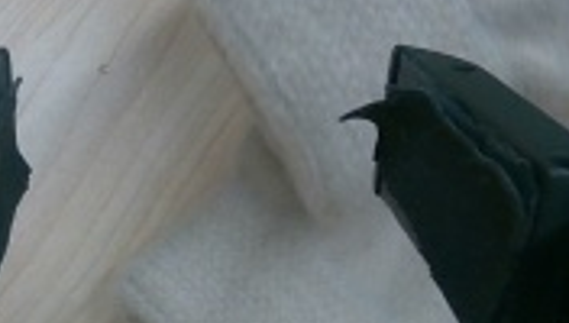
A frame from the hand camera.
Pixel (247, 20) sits 163 millimetres from the camera.
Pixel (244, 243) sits 213 millimetres from the camera.
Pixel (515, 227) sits 83 millimetres from the camera.
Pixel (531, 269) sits 84 millimetres from the camera.
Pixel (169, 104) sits 232 millimetres from the camera.
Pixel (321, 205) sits 175 millimetres from the camera.
